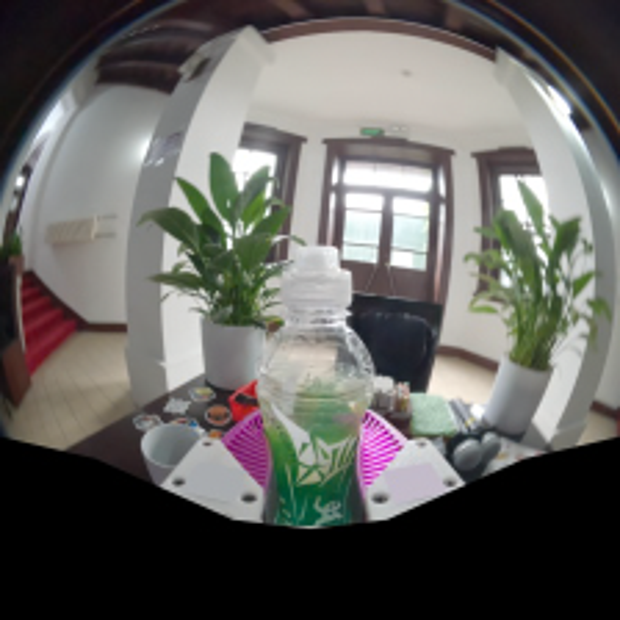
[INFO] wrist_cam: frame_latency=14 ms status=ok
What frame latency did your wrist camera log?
14 ms
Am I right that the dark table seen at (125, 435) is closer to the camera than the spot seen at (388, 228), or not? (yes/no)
Yes
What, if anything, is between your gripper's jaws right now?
A clear plastic bottle with a white cap is between the magenta jaws.
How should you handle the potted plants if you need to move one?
Hold it by its white pot and keep it upright, so the leaves and stems aren't damaged.
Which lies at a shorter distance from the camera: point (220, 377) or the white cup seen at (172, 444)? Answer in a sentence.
Of point (220, 377) and the white cup seen at (172, 444), the one in front from the camera's view is the white cup seen at (172, 444).
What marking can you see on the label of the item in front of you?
The label has a pale star-like design on a green background.
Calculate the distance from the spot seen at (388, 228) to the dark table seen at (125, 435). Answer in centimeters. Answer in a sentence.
The dark table seen at (125, 435) lies at a distance from the spot seen at (388, 228) of about 343.6 centimeters.
